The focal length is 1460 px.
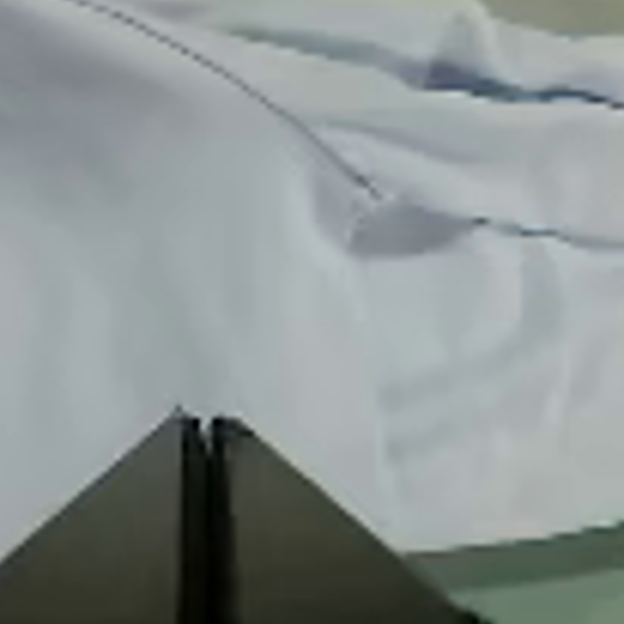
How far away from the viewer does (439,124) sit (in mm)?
419

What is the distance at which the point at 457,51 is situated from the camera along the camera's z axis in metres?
0.425

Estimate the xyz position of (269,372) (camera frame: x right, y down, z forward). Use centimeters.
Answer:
(-1.1, 1.6, 37.5)

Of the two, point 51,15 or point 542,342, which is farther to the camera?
point 542,342

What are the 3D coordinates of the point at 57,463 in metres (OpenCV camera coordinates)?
(-0.059, 0.035, 0.335)

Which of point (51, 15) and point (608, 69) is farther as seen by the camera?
point (608, 69)

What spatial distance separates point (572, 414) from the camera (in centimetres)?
44.5

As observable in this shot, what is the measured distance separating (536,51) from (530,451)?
12.1cm

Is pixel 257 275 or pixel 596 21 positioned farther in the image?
pixel 596 21

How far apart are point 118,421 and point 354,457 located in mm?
74

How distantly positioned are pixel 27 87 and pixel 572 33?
19.3cm

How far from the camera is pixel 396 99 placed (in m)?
0.409

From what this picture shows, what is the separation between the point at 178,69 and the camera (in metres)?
0.364

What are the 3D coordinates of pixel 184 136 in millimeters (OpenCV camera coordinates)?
(-32, -44, 364)

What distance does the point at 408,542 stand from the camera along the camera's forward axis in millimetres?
400

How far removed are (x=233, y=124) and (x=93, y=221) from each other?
0.164 ft

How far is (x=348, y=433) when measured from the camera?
390mm

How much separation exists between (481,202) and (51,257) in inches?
5.63

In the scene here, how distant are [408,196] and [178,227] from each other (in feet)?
0.257

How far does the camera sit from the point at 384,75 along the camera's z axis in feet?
1.335

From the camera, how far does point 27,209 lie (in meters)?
0.335
